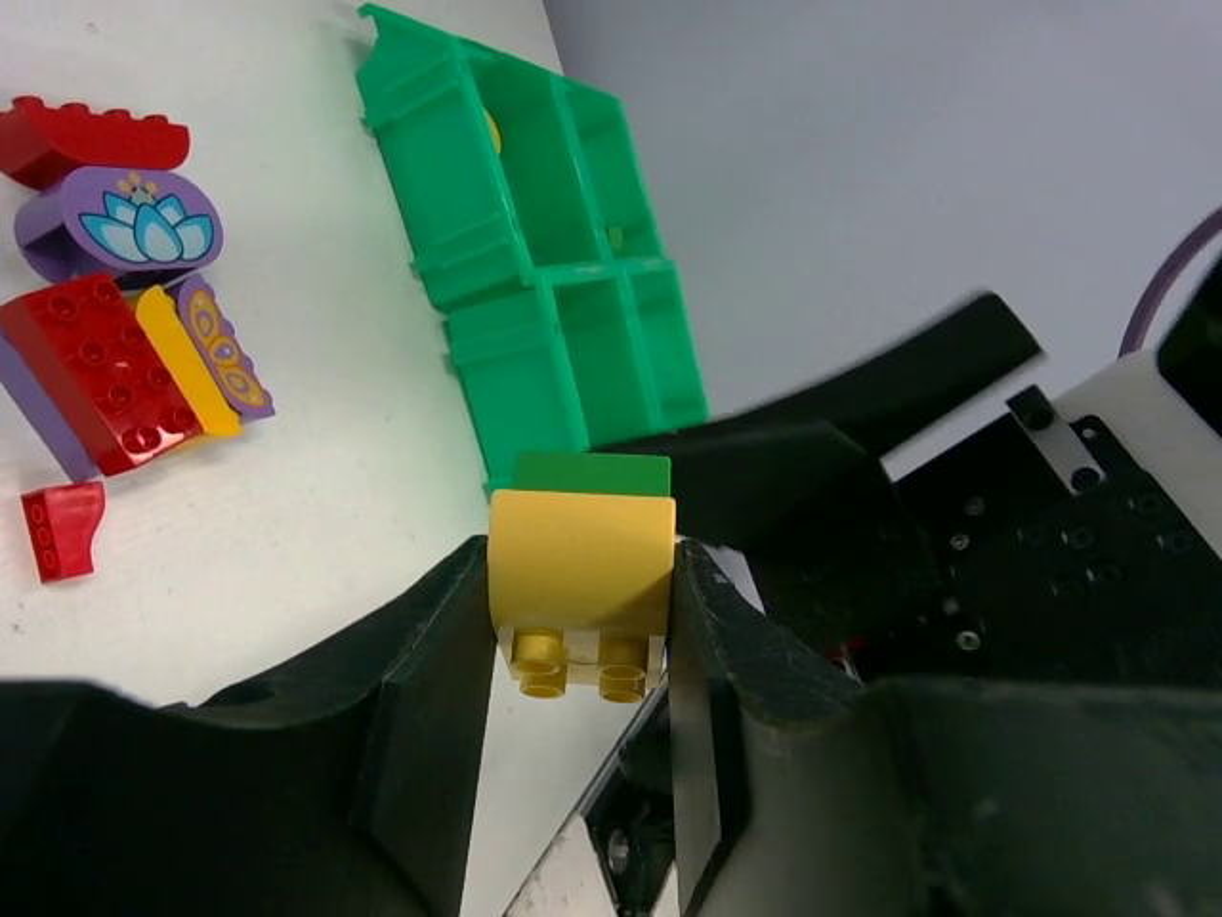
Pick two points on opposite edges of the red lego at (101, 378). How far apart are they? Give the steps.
Physical span ≈ 6.1 cm
Edge pixels: (47, 288), (149, 458)
Span in the image = √((149 - 47)² + (458 - 288)²) = 198 px
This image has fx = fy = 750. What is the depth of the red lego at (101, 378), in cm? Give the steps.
Depth = focal length × physical span / span in the image = 750 × 6.1 / 198 = 23.1 cm
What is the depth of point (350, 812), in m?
0.065
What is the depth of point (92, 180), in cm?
26.0
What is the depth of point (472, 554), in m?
0.133
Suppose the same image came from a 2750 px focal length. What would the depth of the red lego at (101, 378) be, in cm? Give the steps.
Depth = focal length × physical span / span in the image = 2750 × 6.1 / 198 = 84.7 cm
